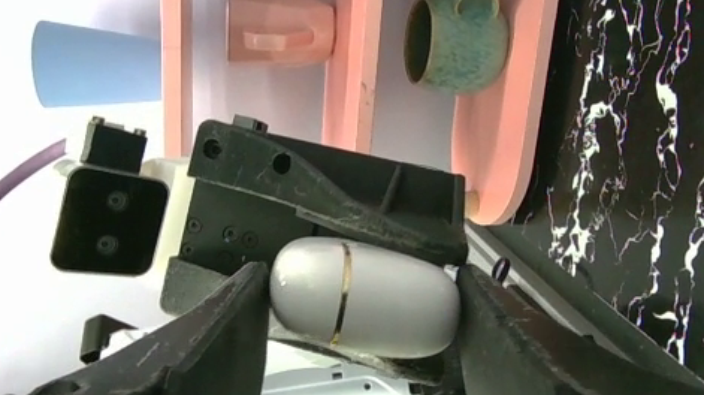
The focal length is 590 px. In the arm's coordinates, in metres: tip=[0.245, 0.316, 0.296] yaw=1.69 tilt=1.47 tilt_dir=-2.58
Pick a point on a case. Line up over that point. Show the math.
Case: at (362, 296)
Spot straight below the gripper: right of the picture
Gap right in the picture ≈ 0.022 m (as if seen from straight overhead; perspective puts the point's pixel left of the landing spot)
Gap up in the picture ≈ -0.009 m
Picture right, in the arm's axes = (cos(yaw), sin(yaw)) = (cos(1.69), sin(1.69)) = (-0.119, 0.993)
Picture up, in the arm's axes = (-sin(yaw), cos(yaw)) = (-0.993, -0.119)
Move = gap right × picture right + gap up × picture up = 0.022 × (-0.119, 0.993) + (-0.009) × (-0.993, -0.119) = (0.006, 0.023) m
Target = tip + move = (0.245, 0.316) + (0.006, 0.023) = (0.251, 0.339) m
Distance to move = √(0.006² + 0.023²) = 0.024 m
Lined up before the move (within 0.02 m)? 0.024 ≥ 0.02, so no
